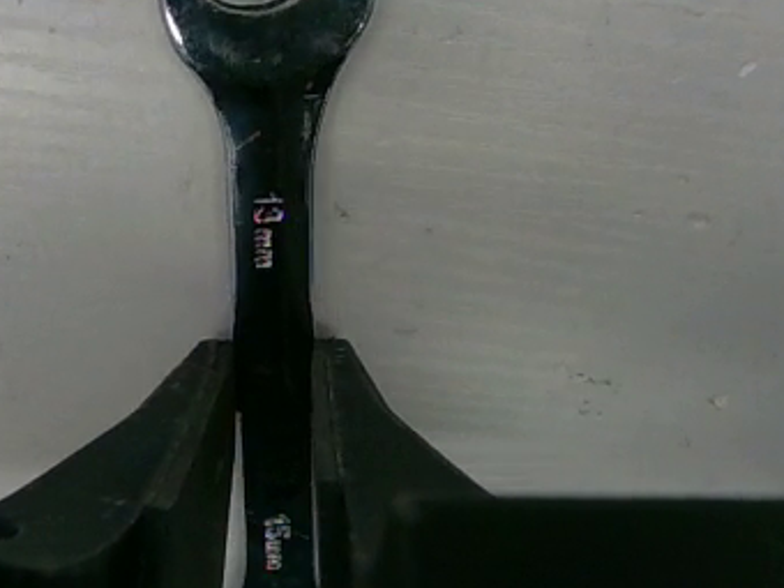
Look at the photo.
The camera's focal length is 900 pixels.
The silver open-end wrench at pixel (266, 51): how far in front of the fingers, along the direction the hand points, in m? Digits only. 0.019
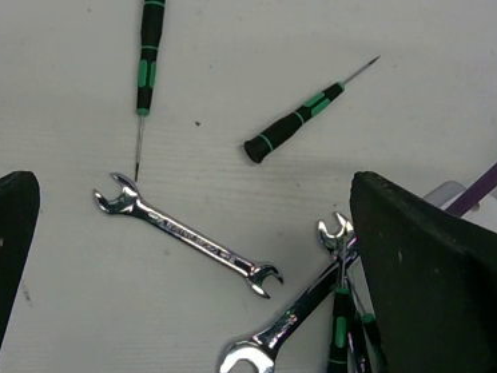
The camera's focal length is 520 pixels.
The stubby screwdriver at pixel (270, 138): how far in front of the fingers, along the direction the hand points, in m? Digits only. 0.156
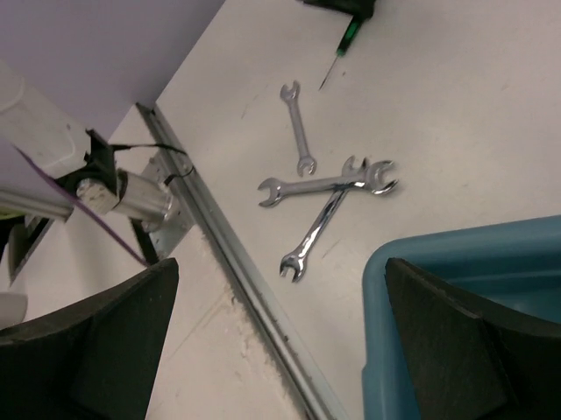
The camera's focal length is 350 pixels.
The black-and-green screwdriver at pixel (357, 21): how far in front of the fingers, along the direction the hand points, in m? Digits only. 0.378
